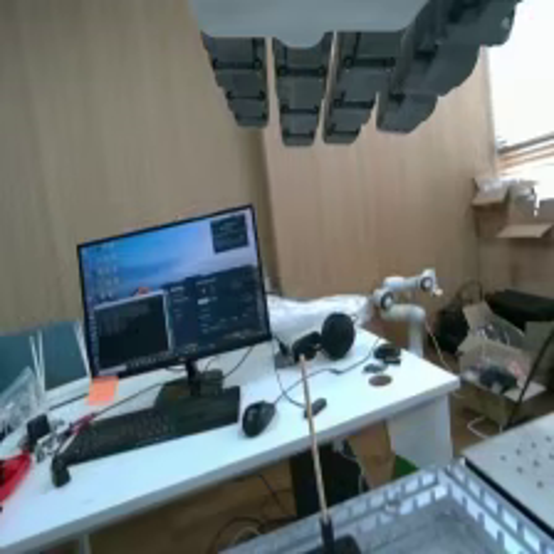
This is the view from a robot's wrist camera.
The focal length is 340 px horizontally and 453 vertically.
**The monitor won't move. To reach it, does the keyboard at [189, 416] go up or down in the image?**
up

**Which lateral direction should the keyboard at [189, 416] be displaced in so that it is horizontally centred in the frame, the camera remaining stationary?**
right

